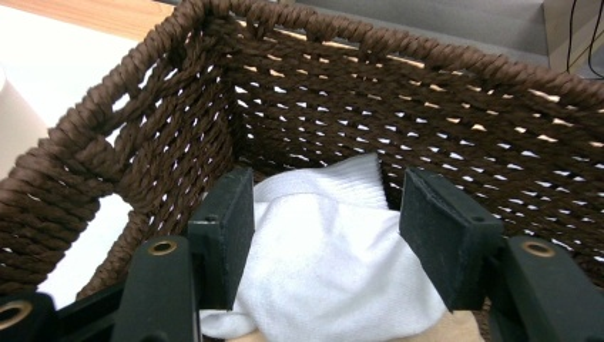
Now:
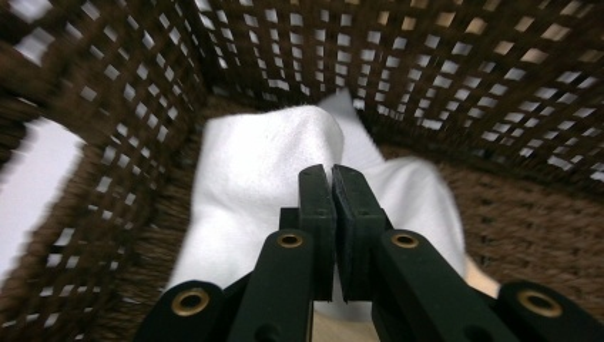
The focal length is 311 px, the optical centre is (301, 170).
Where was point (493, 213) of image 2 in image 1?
hidden
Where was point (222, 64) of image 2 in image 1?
[250, 136]
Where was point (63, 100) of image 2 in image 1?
[127, 176]
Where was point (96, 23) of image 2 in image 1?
[160, 111]
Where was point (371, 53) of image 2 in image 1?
[386, 138]
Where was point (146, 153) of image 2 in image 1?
[178, 217]
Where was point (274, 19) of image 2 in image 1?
[303, 106]
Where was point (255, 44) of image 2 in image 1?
[283, 123]
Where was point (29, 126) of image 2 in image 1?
[100, 200]
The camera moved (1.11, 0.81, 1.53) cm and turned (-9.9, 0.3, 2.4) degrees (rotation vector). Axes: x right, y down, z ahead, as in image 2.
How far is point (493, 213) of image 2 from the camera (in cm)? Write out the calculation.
Match in image 1: hidden, so can't triangulate
Depth by eye ≈ 17.6 cm
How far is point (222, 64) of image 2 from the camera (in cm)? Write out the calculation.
Match in image 1: (250, 136)
Lens distortion: small
Without the rotation = (250, 136) rotated by (9.9, -0.3, -2.4) degrees = (244, 82)
Shift in x = 244 - 222 = 22 px
Pixels from centre = 244 - 301 = -57 px
Depth = (focal length × move right - pixels from centre × move ahead) / shift = (311 × 1.11 - (-57) × 1.53) / 22 = (345.21 - (-87.21)) / 22 = 432.42 / 22 = 19.7 cm
